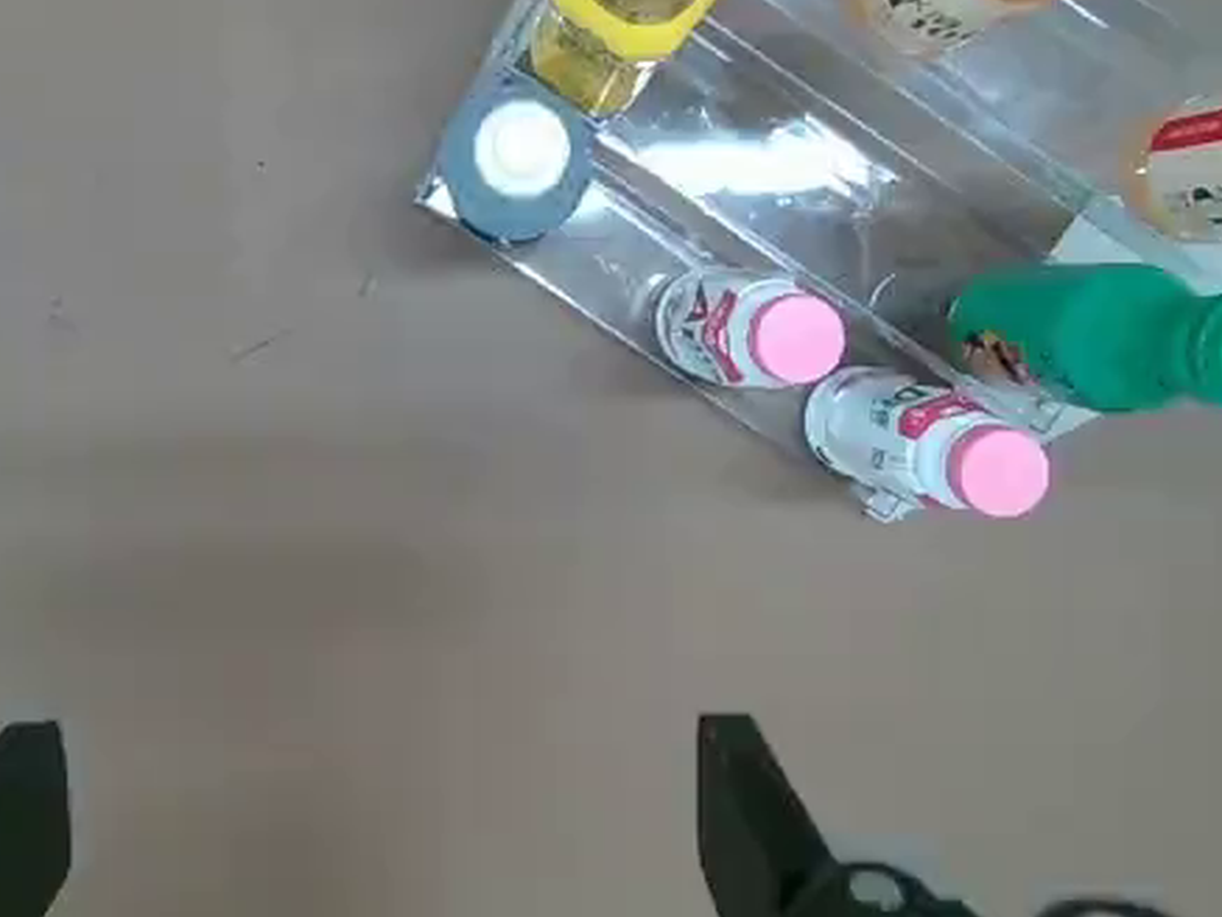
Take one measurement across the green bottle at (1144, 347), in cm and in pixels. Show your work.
Actual size: about 5.8 cm
Endpoints: (1143, 410), (1146, 267)
Size in pixels = sqrt((1146 - 1143)^2 + (410 - 267)^2) = 143 px
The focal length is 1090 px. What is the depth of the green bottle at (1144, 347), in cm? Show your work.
Distance = focal length * actual size / size in pixels = 1090 * 5.8 / 143 = 44.2 cm
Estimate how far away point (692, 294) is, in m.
0.593
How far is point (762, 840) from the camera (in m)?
0.107
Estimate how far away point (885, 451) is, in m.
0.545
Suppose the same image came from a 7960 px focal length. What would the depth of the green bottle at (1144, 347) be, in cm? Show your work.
Distance = focal length * actual size / size in pixels = 7960 * 5.8 / 143 = 322.9 cm
